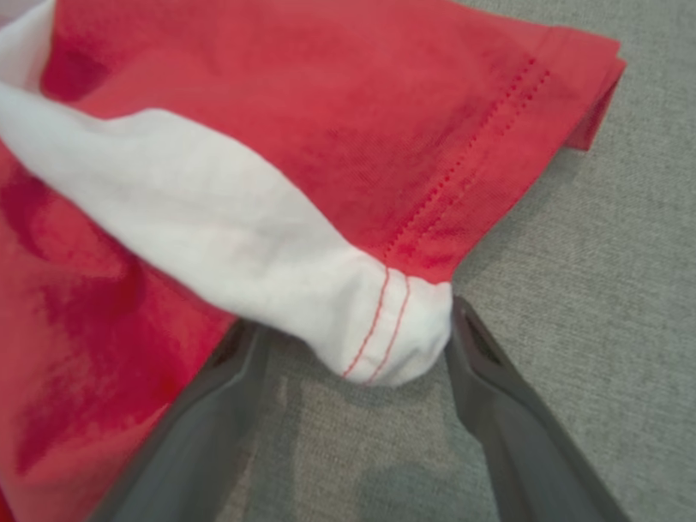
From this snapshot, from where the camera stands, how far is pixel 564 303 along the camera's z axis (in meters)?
0.124

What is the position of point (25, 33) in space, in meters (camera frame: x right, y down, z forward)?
(-0.082, -0.058, 0.105)

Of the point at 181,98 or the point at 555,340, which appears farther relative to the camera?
the point at 555,340

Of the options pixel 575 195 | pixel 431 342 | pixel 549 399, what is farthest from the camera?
pixel 575 195

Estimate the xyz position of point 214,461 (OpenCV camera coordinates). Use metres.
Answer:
(-0.022, 0.034, 0.069)

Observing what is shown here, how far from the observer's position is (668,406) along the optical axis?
0.364ft

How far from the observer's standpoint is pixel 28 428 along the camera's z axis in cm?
7.9

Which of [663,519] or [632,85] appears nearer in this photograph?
[663,519]

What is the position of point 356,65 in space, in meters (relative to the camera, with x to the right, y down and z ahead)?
(0.002, -0.045, 0.098)

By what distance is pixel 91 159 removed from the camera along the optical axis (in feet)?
0.271

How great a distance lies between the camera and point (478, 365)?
0.273 ft

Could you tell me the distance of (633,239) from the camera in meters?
0.131

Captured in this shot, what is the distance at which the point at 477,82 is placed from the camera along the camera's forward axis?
0.102 m

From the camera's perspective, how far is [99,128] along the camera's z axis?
87 mm

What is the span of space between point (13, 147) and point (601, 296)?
0.153 meters

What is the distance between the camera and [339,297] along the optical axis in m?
0.086

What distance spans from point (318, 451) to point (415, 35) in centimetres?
10.9

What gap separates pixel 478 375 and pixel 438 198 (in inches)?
1.71

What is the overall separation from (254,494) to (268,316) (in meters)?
0.060

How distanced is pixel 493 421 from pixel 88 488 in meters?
0.080

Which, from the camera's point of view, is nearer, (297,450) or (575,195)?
(297,450)

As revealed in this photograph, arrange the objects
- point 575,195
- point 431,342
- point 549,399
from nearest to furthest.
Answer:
point 431,342 → point 549,399 → point 575,195

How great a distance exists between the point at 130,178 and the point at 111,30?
62mm
